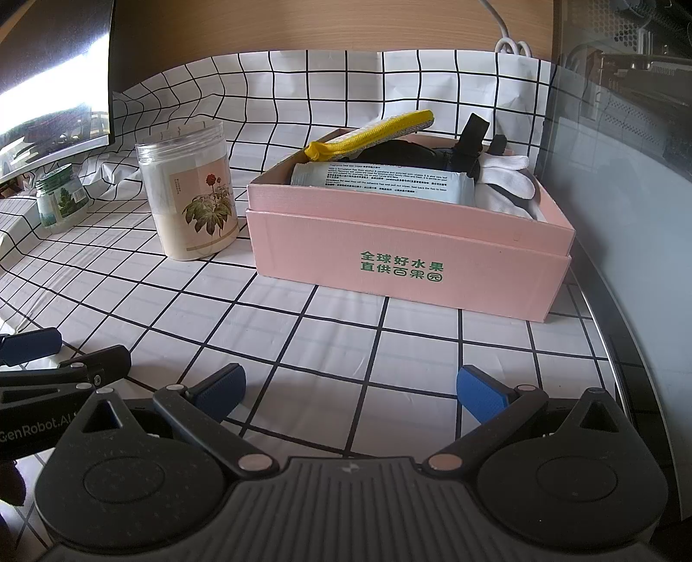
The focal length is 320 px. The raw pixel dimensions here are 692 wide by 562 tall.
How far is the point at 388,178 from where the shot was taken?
0.23m

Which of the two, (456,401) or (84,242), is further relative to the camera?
(84,242)

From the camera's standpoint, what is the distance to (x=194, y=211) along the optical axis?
0.24 metres

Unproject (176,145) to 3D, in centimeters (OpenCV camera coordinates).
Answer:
(-13.6, -11.6, 20.2)

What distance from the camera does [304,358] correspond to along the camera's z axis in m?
0.19

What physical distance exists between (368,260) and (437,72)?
0.24 meters

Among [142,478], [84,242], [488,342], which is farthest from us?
[84,242]

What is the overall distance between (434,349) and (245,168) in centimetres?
32.5

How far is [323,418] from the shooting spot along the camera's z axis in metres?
0.16

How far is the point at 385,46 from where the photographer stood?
292 mm

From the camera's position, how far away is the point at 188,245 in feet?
0.82

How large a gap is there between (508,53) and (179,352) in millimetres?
396

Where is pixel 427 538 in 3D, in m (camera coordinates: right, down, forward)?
(0.011, 0.036, 0.037)

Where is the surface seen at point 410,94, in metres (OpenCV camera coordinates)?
(0.064, -0.229, 0.309)

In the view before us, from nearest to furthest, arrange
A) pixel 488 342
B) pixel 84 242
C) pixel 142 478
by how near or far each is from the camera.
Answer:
pixel 142 478 → pixel 488 342 → pixel 84 242

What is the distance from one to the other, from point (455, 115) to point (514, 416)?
1.088 feet

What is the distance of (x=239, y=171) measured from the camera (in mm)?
373

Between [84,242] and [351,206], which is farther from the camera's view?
[84,242]

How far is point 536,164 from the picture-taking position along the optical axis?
0.923ft

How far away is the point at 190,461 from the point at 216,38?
49.5cm

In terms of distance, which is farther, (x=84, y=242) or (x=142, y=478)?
(x=84, y=242)

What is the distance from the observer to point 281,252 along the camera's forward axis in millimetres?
228

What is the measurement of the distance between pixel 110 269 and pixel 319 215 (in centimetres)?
23.8
